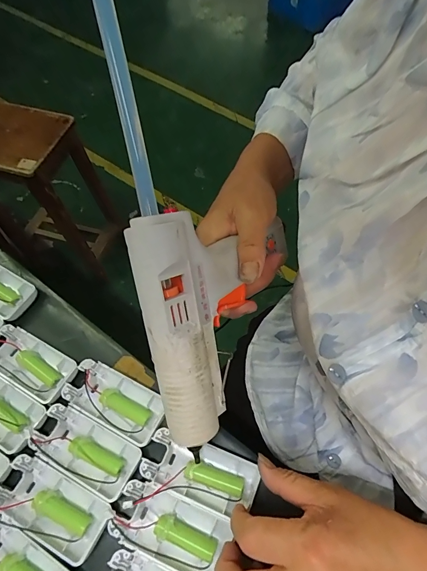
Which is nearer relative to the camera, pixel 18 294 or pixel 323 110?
pixel 323 110

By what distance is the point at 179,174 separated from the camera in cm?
167.9

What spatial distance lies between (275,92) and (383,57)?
153mm

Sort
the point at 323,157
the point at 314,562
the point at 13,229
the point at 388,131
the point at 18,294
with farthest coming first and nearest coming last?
the point at 13,229
the point at 18,294
the point at 323,157
the point at 388,131
the point at 314,562

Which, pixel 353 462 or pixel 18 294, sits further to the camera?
pixel 18 294

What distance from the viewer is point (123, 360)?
331 mm

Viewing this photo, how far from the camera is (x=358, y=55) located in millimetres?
248

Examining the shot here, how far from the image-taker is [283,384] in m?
0.365

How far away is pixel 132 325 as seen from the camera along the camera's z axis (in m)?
1.151

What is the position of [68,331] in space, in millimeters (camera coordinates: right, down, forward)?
(-149, 48, 349)

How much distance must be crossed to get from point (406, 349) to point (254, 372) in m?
0.209

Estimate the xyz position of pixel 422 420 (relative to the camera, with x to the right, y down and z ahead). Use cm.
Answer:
(12.5, 8.1, 19.3)

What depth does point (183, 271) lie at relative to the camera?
0.233 metres

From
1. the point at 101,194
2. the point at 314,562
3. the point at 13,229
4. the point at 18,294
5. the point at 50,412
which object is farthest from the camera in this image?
the point at 101,194

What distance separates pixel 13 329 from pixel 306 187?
0.306 metres

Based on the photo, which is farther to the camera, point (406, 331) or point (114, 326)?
point (114, 326)

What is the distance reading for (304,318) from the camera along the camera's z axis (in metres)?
0.289

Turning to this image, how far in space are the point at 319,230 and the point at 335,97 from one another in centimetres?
9.8

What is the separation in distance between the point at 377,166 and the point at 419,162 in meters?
0.031

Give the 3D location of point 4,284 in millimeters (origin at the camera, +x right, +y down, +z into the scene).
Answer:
(-224, 1, 372)

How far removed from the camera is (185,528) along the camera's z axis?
0.821 feet

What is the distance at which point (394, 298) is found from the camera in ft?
0.714
